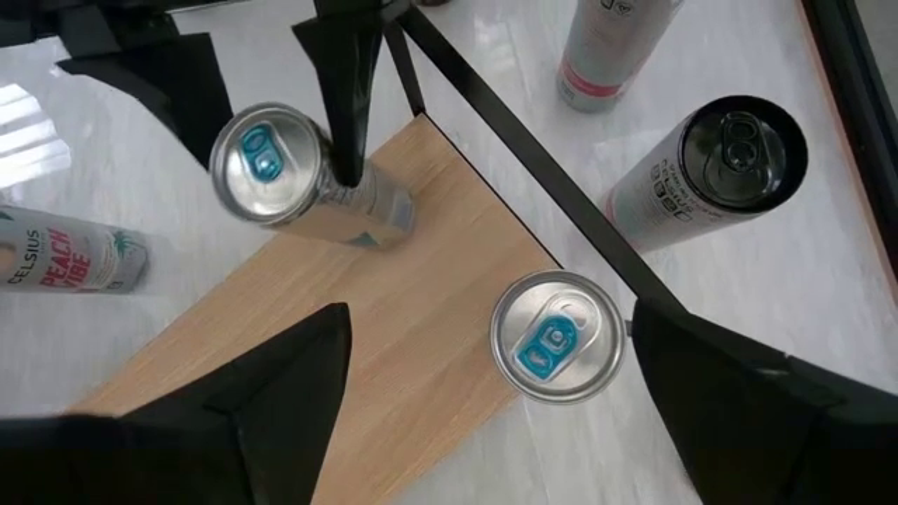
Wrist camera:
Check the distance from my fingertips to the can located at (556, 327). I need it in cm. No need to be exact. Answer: 7
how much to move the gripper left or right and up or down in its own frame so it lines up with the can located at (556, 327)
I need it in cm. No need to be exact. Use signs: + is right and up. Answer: (3, -3)
